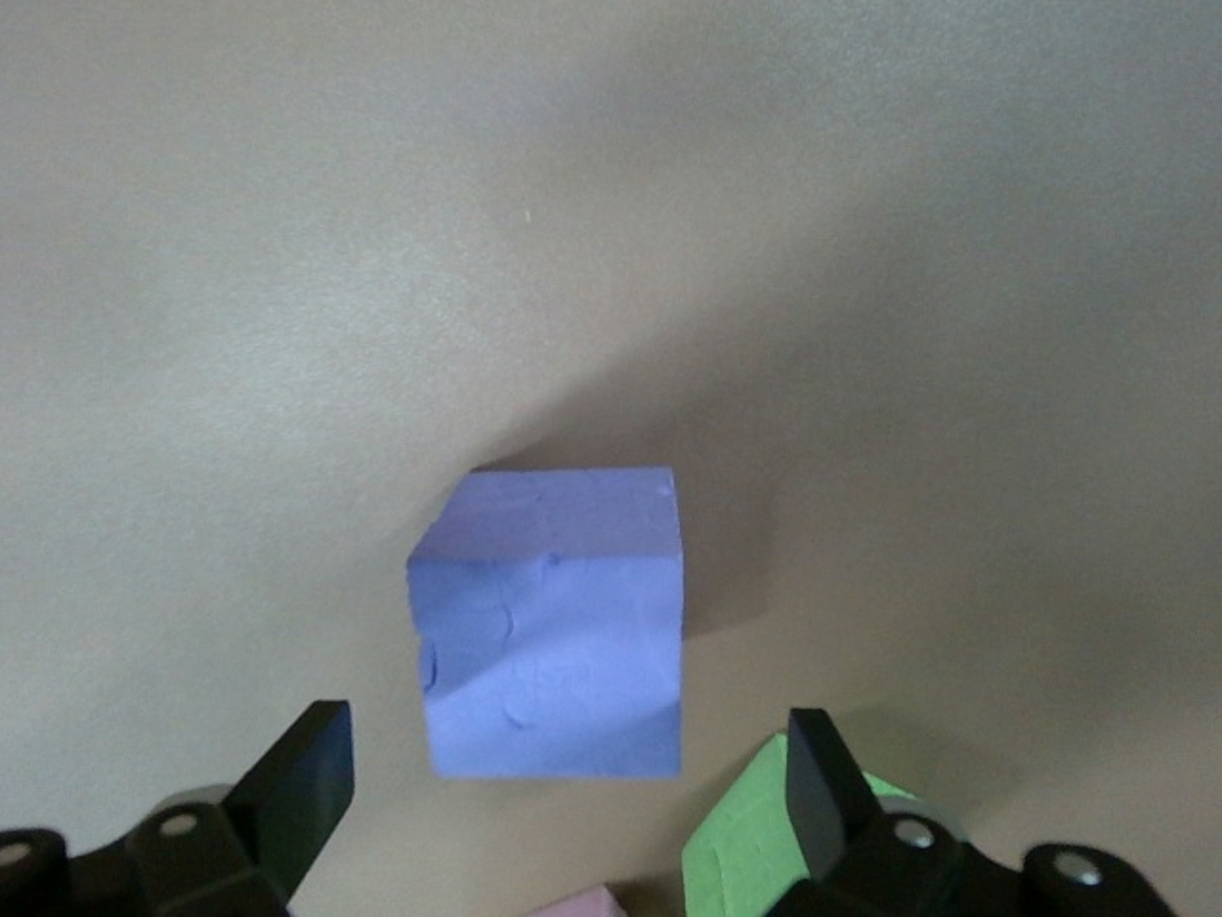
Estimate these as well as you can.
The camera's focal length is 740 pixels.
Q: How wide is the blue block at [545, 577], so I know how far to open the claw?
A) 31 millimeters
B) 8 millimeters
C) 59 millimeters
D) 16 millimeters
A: C
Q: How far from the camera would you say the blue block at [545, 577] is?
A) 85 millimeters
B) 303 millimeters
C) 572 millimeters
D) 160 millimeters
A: D
